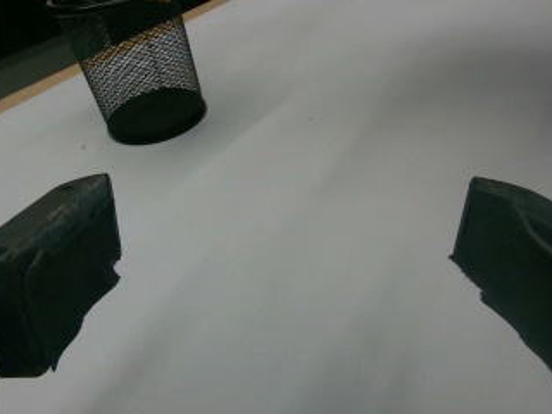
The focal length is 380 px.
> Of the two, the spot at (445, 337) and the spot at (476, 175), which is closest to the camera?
Should be the spot at (445, 337).
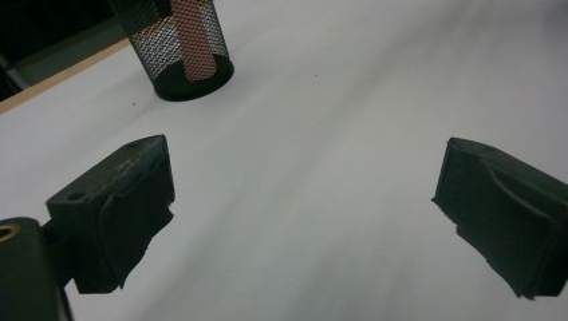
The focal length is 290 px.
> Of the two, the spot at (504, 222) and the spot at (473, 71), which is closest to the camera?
Should be the spot at (504, 222).
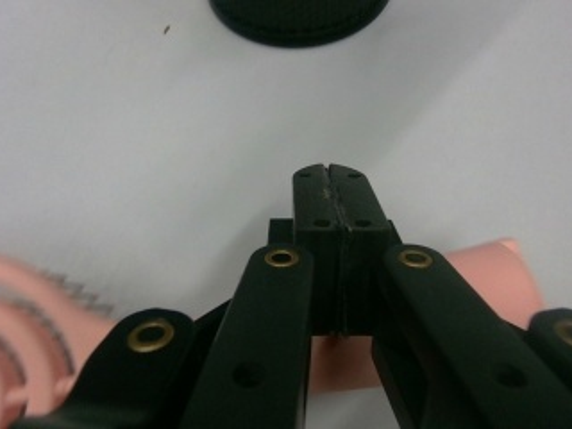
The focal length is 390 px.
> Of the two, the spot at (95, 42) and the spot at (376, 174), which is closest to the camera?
Should be the spot at (376, 174).
